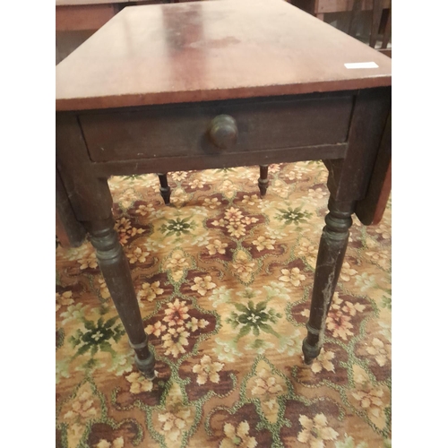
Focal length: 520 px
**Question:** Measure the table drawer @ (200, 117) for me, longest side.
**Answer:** 455 millimetres end to end.

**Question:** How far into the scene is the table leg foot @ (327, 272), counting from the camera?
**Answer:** 1099 millimetres, roughly.

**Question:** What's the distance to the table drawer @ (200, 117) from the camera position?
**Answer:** The depth is 864 millimetres.

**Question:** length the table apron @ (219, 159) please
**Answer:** close to 451 millimetres

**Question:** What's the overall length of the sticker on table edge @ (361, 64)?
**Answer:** It's 58 millimetres long.

